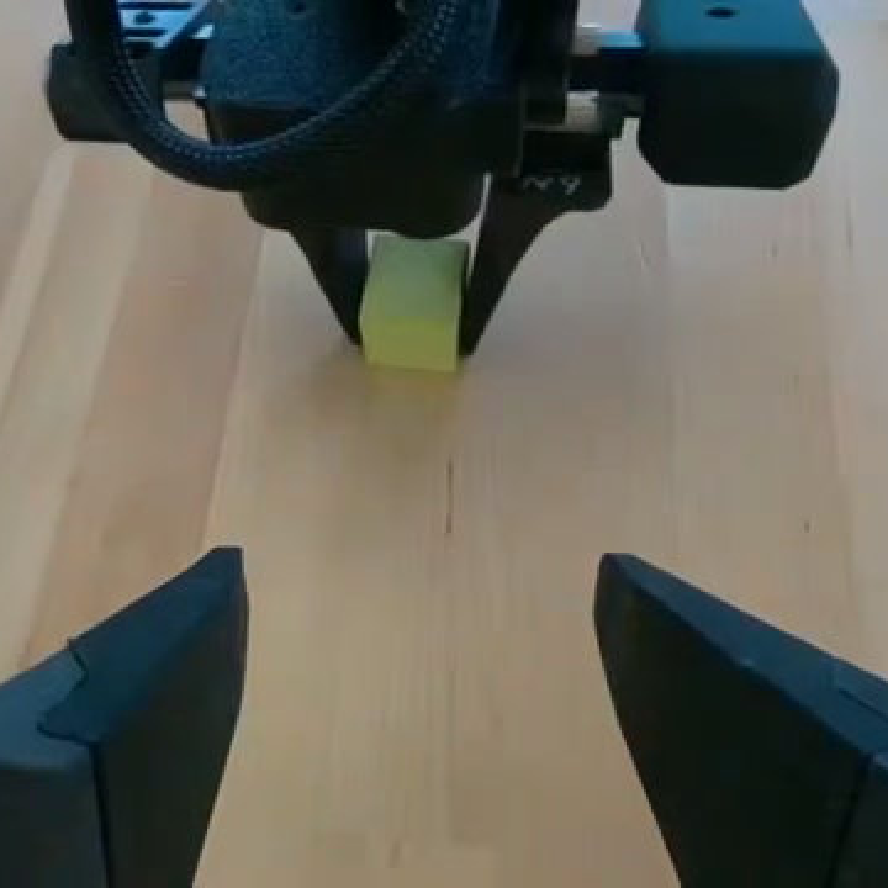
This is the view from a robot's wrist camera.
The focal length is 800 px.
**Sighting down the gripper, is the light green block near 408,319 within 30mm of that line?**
yes

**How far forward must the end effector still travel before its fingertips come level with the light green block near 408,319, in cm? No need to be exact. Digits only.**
14

